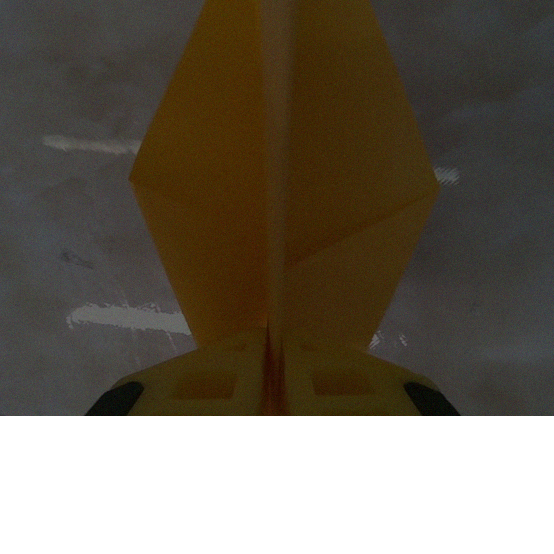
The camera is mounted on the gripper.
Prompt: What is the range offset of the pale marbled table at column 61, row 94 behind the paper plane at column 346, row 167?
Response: 35 millimeters

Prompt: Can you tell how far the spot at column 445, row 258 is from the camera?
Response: 131 millimeters

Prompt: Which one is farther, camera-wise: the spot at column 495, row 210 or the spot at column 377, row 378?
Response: the spot at column 495, row 210

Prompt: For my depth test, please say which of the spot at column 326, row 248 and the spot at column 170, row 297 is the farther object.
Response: the spot at column 170, row 297

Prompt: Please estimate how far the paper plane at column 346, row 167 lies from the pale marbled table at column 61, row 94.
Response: 104 millimeters

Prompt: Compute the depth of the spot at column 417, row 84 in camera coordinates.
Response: 121 millimeters

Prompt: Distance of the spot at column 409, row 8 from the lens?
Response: 117 millimeters

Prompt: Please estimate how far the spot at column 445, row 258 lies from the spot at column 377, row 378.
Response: 79 millimeters

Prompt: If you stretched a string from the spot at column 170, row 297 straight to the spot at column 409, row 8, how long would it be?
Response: 131 millimeters

